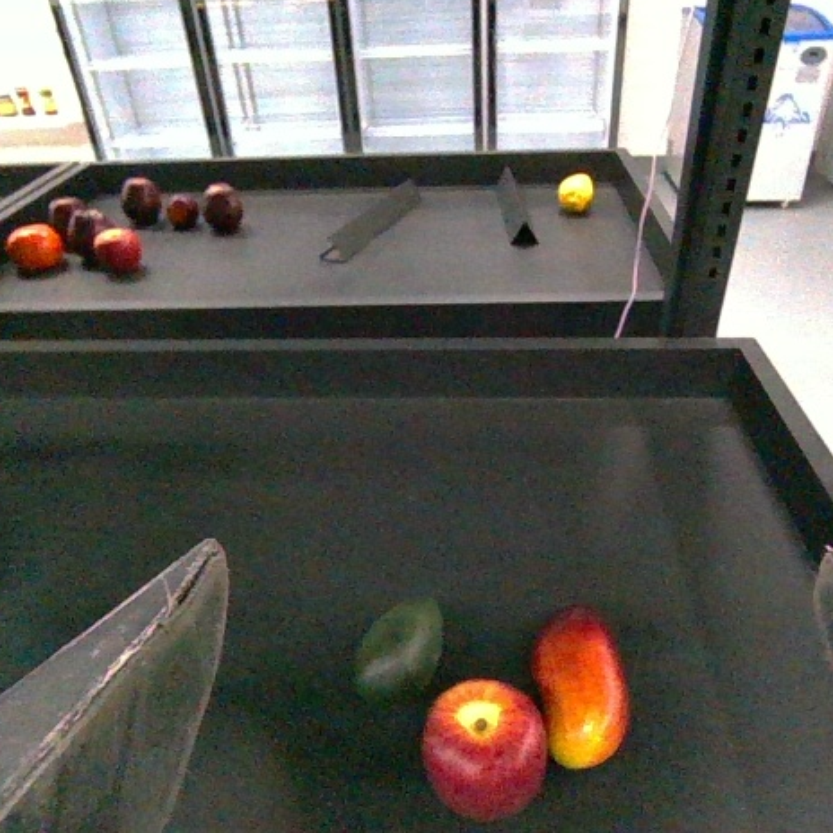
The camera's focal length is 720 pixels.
Query: From the wrist camera view, how far is the apple @ (483, 738) from the fingertips in mm?
Result: 387 mm
